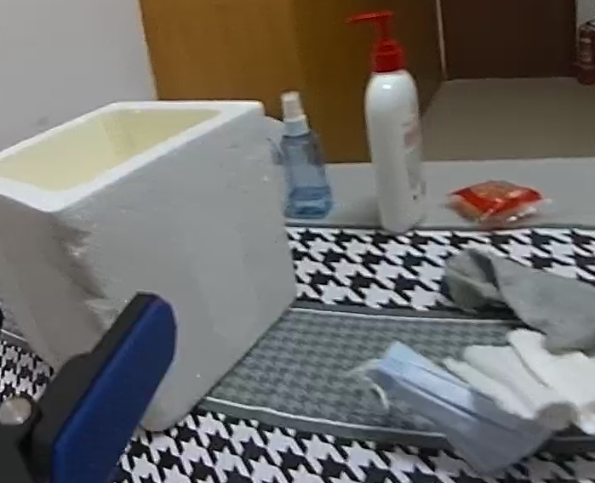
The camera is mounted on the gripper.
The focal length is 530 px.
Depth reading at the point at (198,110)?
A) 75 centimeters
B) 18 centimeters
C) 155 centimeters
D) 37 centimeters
D
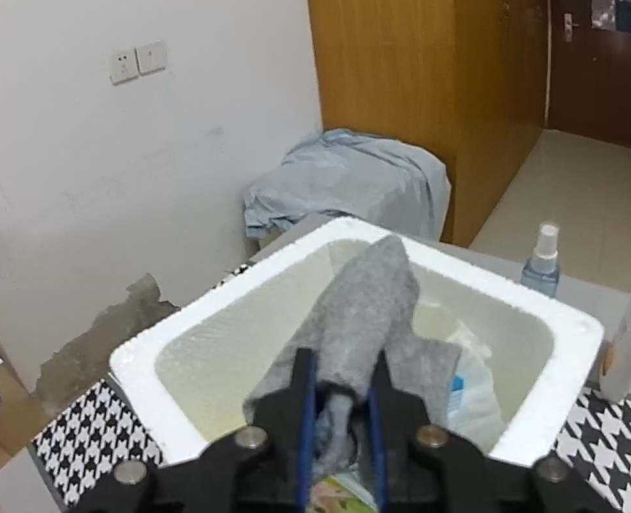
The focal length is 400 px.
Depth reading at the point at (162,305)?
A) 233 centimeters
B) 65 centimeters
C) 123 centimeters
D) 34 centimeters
C
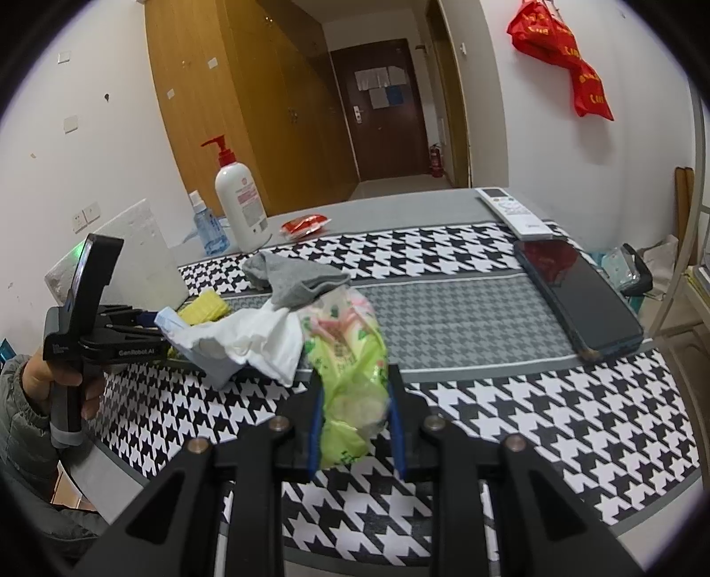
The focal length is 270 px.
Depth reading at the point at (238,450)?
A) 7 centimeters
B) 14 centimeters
A
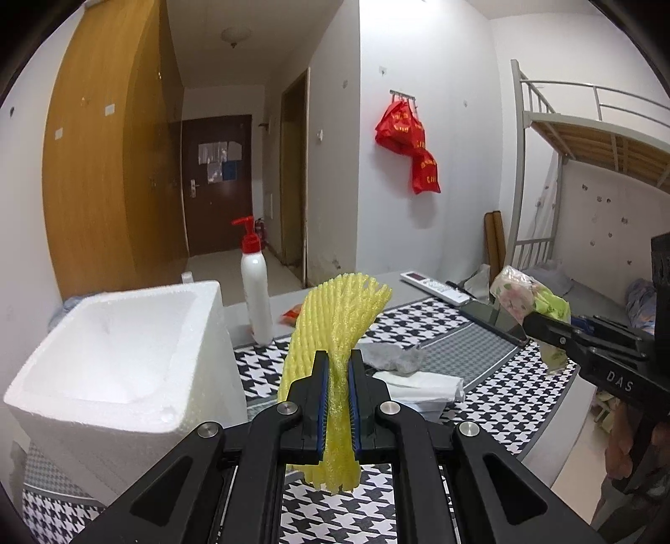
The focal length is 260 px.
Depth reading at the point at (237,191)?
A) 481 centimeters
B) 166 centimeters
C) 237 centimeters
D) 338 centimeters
D
